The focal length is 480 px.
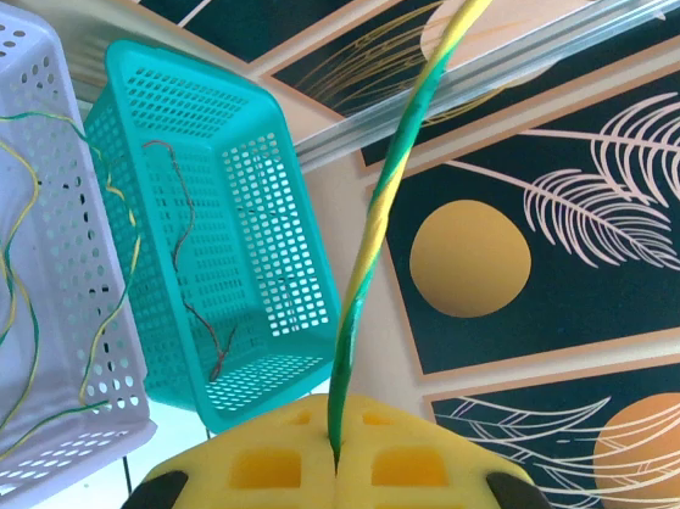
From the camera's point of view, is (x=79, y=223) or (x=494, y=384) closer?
(x=79, y=223)

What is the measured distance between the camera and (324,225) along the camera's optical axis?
0.847 meters

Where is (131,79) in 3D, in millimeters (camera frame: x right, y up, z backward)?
(-197, 165, -443)

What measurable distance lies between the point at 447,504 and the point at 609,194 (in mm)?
686

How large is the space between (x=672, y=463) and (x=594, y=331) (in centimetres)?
17.7

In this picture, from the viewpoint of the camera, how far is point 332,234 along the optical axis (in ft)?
2.751

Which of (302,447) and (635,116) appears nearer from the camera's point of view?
(302,447)

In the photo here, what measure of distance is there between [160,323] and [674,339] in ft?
1.991

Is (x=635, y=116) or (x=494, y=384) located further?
(x=494, y=384)

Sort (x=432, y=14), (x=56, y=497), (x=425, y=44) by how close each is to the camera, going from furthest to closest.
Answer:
(x=425, y=44)
(x=432, y=14)
(x=56, y=497)

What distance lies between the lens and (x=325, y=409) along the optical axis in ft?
0.272

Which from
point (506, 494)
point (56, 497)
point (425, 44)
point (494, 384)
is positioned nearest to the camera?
point (506, 494)

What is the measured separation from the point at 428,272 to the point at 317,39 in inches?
15.19

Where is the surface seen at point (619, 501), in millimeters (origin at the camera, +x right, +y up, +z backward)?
(364, -321, -637)

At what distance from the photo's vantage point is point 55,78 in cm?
37.5

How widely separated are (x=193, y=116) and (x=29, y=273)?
257mm

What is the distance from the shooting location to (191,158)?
1.941 ft

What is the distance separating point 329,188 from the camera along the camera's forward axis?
843 mm

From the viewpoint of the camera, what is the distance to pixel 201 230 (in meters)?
0.573

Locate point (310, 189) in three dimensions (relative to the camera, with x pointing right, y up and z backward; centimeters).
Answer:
(-5.4, 11.7, -86.5)

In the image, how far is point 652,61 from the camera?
616mm

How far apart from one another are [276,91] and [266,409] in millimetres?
419

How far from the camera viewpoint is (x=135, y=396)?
363 millimetres
